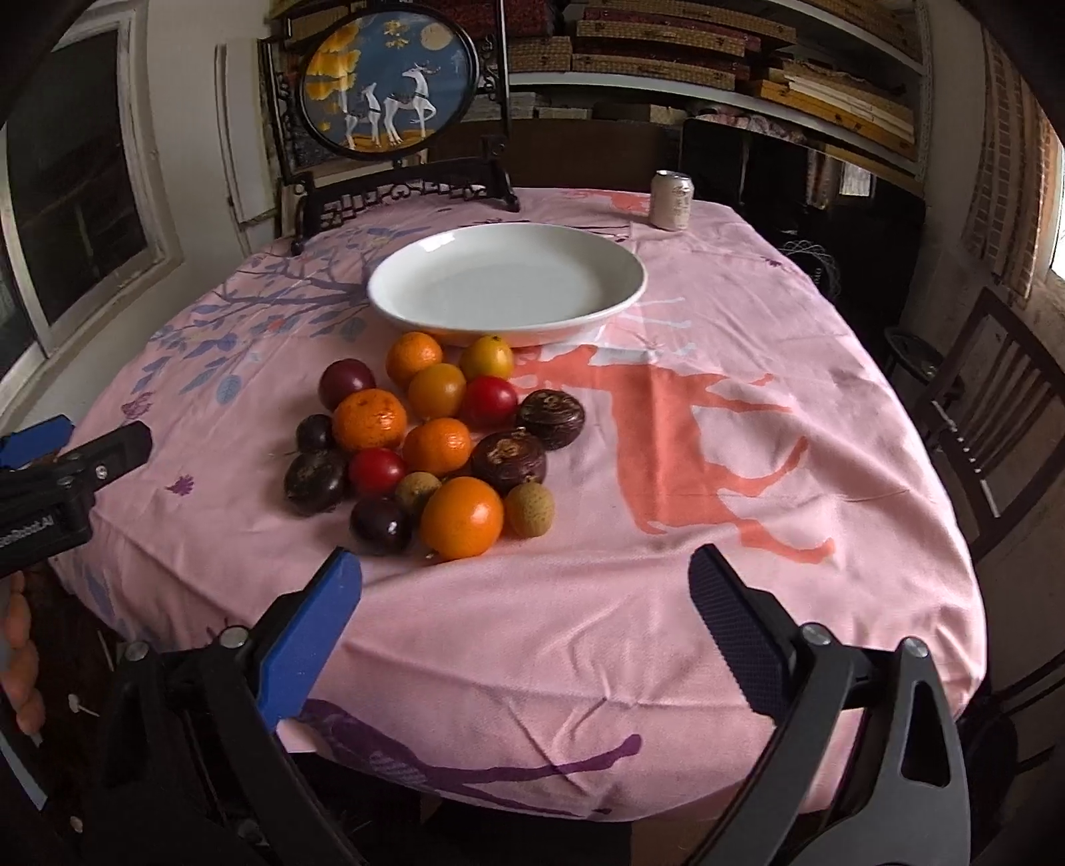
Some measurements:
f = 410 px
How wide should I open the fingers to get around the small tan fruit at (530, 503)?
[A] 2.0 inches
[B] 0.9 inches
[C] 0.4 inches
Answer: [B]
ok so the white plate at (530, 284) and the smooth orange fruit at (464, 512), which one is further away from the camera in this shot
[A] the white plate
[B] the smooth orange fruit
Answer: [A]
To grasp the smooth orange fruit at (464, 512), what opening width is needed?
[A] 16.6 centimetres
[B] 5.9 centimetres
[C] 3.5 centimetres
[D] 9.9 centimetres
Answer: [C]
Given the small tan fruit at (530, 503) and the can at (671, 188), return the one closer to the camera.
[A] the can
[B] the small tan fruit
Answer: [B]
